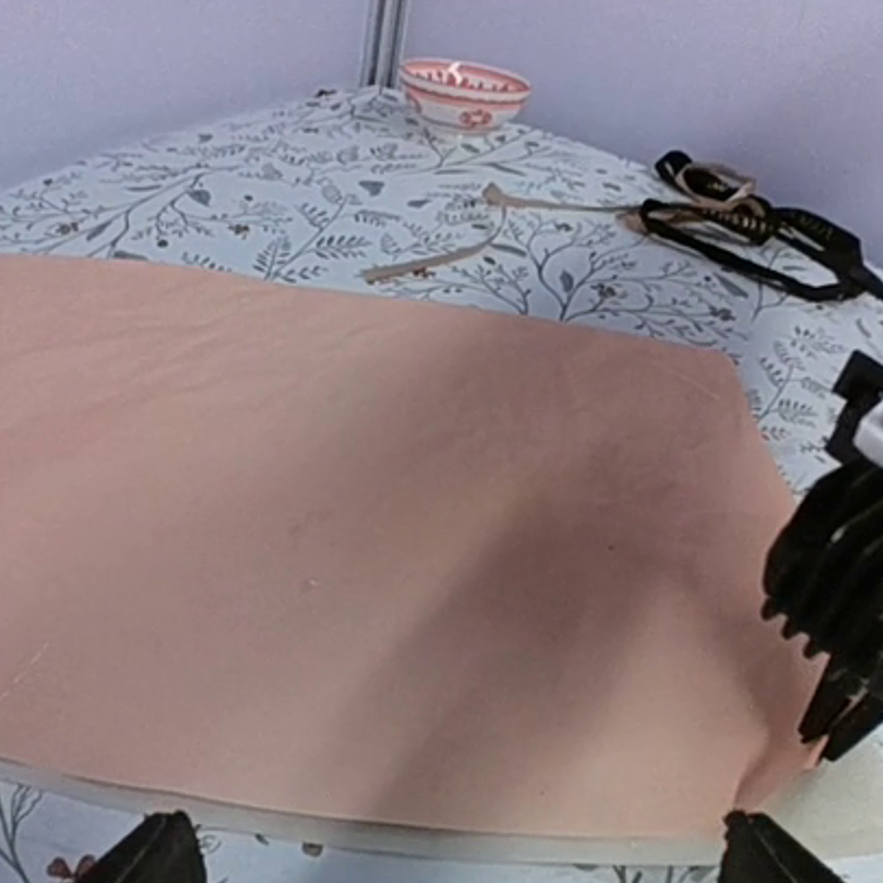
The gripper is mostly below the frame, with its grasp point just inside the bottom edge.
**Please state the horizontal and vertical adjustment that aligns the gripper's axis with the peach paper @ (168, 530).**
3.7 in left / 1.0 in down

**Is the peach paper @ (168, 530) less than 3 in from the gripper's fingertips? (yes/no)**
No

